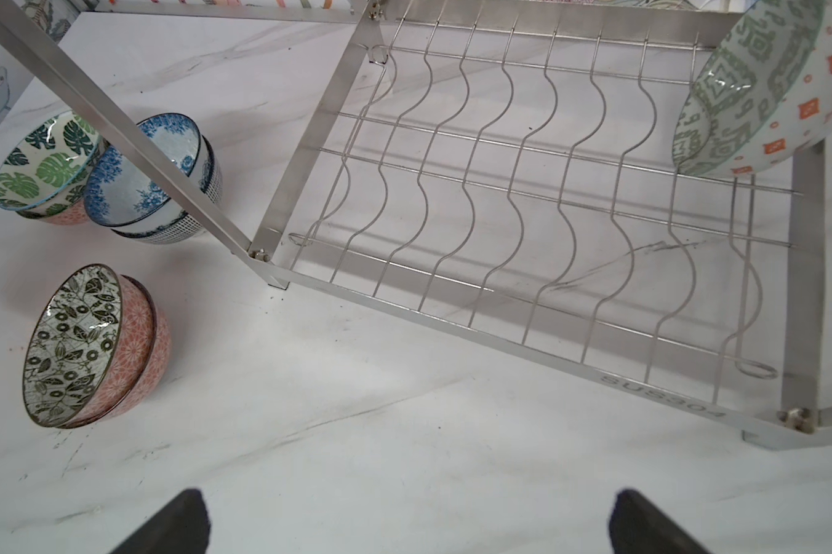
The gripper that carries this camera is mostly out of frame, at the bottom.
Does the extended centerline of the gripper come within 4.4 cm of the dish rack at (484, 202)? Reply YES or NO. NO.
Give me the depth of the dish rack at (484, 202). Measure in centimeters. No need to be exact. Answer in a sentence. From the viewpoint of this photo, the dish rack at (484, 202) is 36 cm away.
